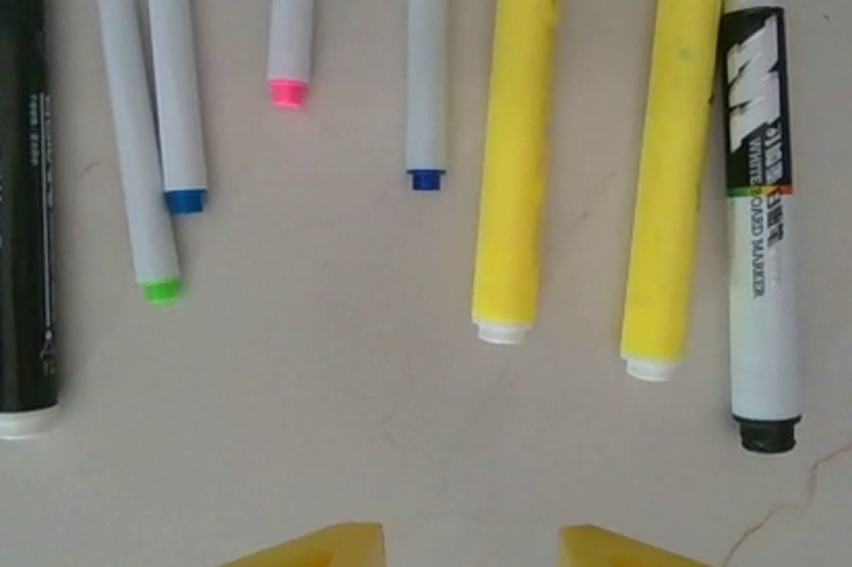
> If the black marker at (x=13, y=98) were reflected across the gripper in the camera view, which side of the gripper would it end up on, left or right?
Right.
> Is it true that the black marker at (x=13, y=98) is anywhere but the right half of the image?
Yes.
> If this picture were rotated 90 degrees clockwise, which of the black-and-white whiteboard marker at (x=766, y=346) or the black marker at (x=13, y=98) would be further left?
The black-and-white whiteboard marker.
